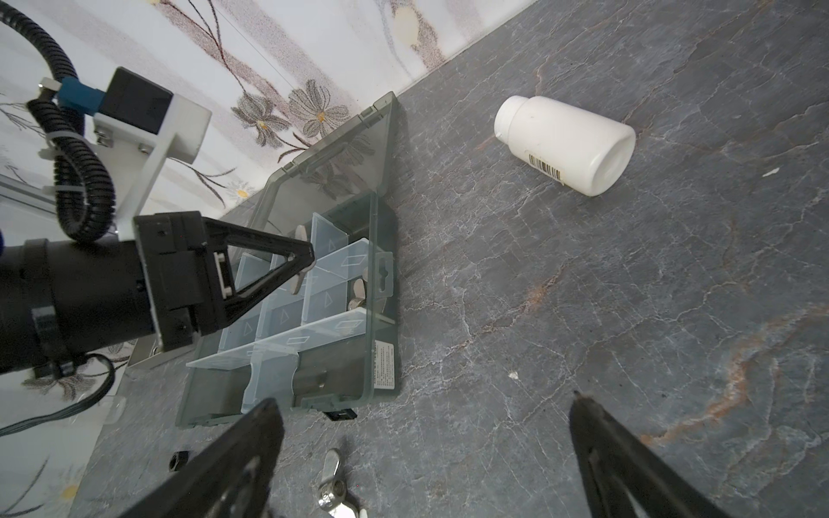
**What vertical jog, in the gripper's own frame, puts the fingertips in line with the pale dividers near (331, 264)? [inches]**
Down by 2.4in.

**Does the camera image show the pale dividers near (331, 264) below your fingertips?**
No.

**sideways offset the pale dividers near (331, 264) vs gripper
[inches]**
Left by 3.8in.

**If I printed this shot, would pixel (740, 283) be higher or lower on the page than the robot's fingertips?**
Higher.

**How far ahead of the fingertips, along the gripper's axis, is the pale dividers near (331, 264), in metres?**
0.206m.

